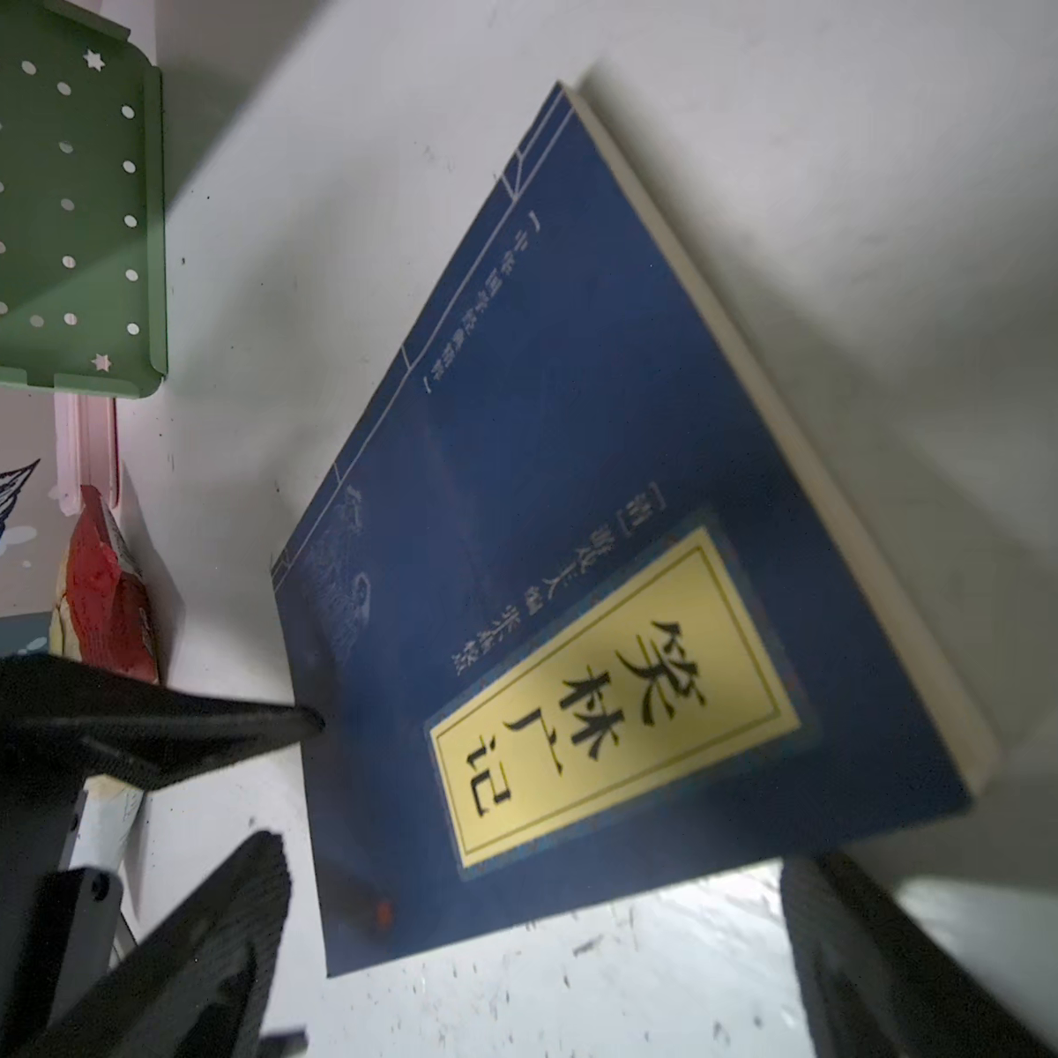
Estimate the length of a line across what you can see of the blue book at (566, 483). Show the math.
Physical size ≈ 13.5 cm
Edges: (492, 190), (668, 882)
Size in pixels = √((668 - 492)² + (882 - 190)²) = 714 px
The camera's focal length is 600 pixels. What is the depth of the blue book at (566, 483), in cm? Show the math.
Depth = focal length · physical size / size in pixels = 600 · 13.5 / 714 = 11.3 cm
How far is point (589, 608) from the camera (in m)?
0.113
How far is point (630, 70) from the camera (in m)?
0.115
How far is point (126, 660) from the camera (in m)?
0.346
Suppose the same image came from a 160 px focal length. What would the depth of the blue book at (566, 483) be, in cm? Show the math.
Depth = focal length · physical size / size in pixels = 160 · 13.5 / 714 = 3.0 cm
